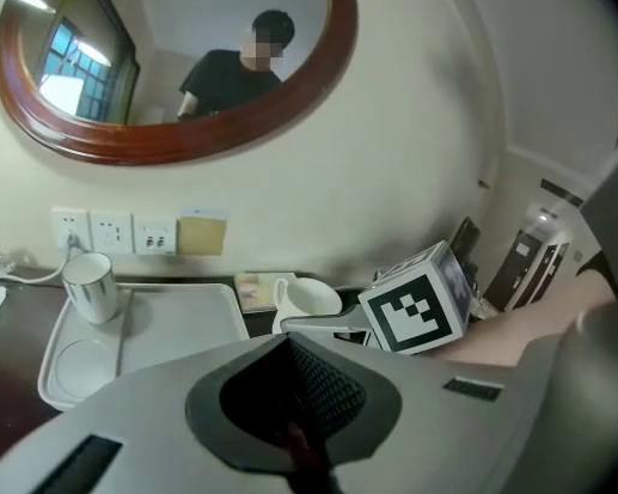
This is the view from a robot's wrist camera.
The spot at pixel (286, 224) lies at roughly 46.9 cm from the camera.
Judging by eye, the spot at pixel (407, 339) is 13.0 cm from the camera.
The spot at pixel (307, 255) sits 56.9 cm from the camera.
The actual distance between the spot at pixel (275, 197) and the spot at pixel (199, 128) is close to 22.3 cm.
Between the spot at pixel (199, 128) and the spot at pixel (275, 197), the lens is nearest to the spot at pixel (199, 128).
